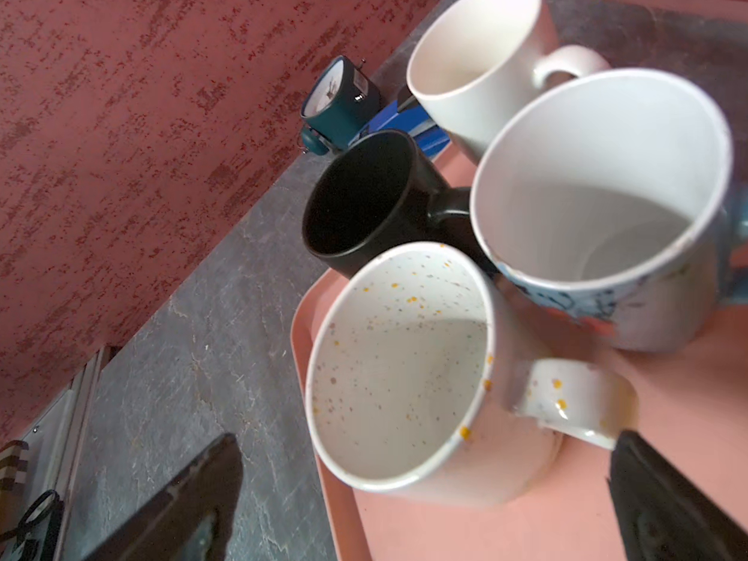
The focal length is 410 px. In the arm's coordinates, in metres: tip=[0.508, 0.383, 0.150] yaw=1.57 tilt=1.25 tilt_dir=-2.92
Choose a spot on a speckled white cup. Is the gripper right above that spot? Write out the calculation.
Speckled white cup: pixel (460, 427)
Going straight down, the gripper lands at: (576, 525)
Offset right in the picture ≈ -0.003 m
Offset up in the picture ≈ 0.014 m
Picture right, in the arm's axes = (cos(yaw), sin(yaw)) = (cos(1.57), sin(1.57)) = (0.001, 1.000)
Picture up, in the arm's axes = (-sin(yaw), cos(yaw)) = (-1.000, 0.001)
Move = offset right × picture right + offset up × picture up = -0.003 × (0.001, 1.000) + 0.014 × (-1.000, 0.001) = (-0.014, -0.003) m
Goal = tip + move = (0.508, 0.383) + (-0.014, -0.003) = (0.494, 0.380) m
Length of the move = √((-0.014)² + (-0.003)²) = 0.014 m
Lined up (within 0.02 m)? 0.014 < 0.02, so yes
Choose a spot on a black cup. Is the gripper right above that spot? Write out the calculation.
Black cup: pixel (372, 205)
Going straight down, the gripper lands at: (576, 525)
Offset right in the picture ≈ -0.073 m
Offset up in the picture ≈ 0.166 m
Picture right, in the arm's axes = (cos(yaw), sin(yaw)) = (cos(1.57), sin(1.57)) = (0.001, 1.000)
Picture up, in the arm's axes = (-sin(yaw), cos(yaw)) = (-1.000, 0.001)
Move = offset right × picture right + offset up × picture up = -0.073 × (0.001, 1.000) + 0.166 × (-1.000, 0.001) = (-0.166, -0.073) m
Goal = tip + move = (0.508, 0.383) + (-0.166, -0.073) = (0.342, 0.310) m
Length of the move = √((-0.166)² + (-0.073)²) = 0.181 m
Lined up (within 0.02 m)? 0.181 ≥ 0.02, so no
